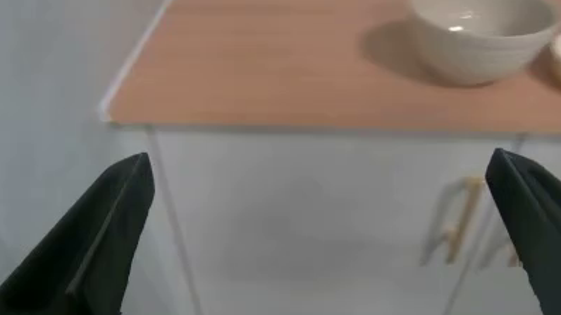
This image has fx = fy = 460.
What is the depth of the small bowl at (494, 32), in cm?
37.8
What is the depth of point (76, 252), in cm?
8.9
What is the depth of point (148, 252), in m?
0.557
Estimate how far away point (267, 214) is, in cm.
51.1
